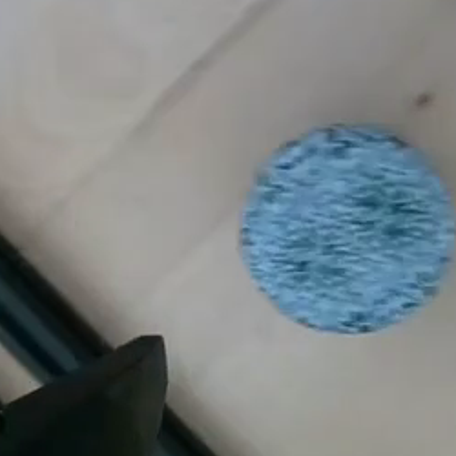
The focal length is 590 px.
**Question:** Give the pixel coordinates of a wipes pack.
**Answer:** no wipes pack in view

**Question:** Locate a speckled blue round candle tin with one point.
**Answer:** (349, 230)

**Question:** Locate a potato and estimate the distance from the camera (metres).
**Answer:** potato not found

